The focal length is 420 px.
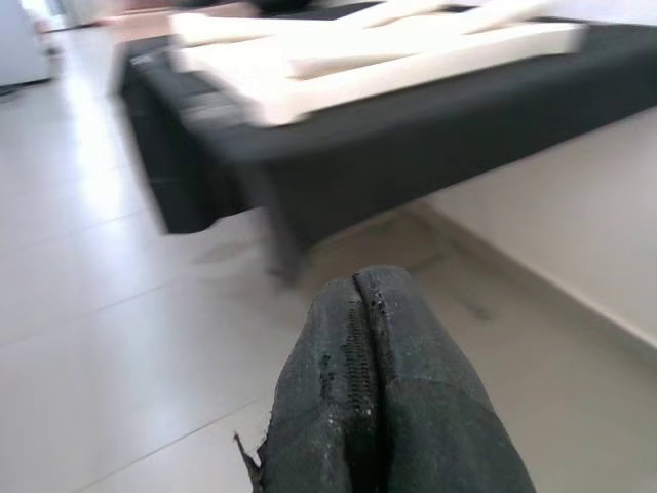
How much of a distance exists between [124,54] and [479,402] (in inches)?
41.55

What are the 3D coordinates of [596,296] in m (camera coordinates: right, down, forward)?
(0.630, 0.123, 0.999)

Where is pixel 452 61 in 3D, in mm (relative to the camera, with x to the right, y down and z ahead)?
(155, -241, 547)

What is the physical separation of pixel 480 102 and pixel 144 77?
640 millimetres

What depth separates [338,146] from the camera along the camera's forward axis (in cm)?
41.5

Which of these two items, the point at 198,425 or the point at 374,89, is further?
the point at 198,425

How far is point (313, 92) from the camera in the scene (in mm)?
464

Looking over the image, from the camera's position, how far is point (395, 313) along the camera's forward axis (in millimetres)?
74

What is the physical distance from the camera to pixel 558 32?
0.604 m

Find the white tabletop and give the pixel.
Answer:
(391, 62)

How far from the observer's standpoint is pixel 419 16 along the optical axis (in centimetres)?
77.3

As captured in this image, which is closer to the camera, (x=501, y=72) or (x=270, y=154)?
(x=270, y=154)

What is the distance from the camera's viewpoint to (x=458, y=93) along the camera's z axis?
0.498 meters

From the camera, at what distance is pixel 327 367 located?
6.4 centimetres

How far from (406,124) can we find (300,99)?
117 mm

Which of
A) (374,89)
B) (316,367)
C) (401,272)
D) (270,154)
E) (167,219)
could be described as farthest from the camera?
(167,219)

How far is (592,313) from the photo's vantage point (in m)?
1.022
